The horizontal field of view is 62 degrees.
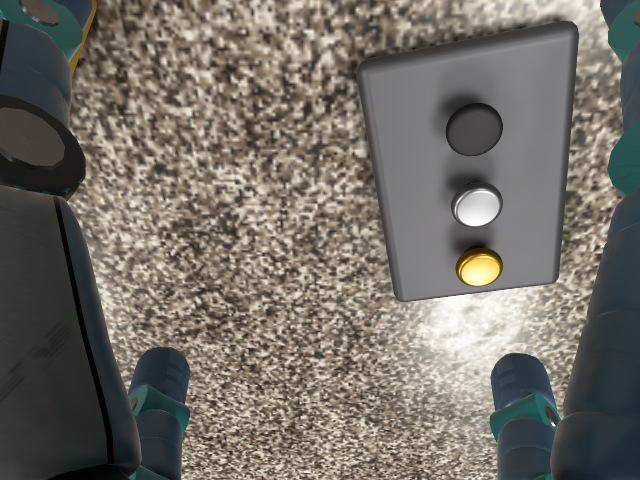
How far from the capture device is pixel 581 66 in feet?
1.167

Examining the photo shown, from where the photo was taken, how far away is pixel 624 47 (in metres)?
0.076

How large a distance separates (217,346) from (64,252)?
502mm

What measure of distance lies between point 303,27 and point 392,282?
0.223m

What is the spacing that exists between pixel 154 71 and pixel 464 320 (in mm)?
344

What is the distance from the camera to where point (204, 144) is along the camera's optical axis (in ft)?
1.314

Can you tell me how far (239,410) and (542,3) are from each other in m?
0.493

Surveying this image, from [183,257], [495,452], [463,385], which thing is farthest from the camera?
[495,452]

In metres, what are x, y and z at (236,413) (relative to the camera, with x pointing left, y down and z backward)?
(0.095, 0.198, -0.611)

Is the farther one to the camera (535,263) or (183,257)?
(183,257)

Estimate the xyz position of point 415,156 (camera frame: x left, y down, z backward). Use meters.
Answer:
(-0.068, -0.059, -0.381)

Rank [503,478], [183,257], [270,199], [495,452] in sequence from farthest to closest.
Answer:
[495,452], [183,257], [270,199], [503,478]

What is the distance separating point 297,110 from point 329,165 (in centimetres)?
5.0

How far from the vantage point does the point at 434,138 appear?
0.372 m

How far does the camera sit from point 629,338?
1.92 inches

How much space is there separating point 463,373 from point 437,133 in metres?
0.289

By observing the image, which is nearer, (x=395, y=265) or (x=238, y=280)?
(x=395, y=265)

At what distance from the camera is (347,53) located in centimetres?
35.5

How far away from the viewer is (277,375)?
567mm

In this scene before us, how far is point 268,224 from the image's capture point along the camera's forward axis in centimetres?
44.4

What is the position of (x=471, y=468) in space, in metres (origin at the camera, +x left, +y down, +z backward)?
(-0.189, 0.284, -0.668)

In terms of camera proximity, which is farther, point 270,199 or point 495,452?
point 495,452

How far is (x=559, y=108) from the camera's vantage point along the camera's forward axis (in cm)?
35.5
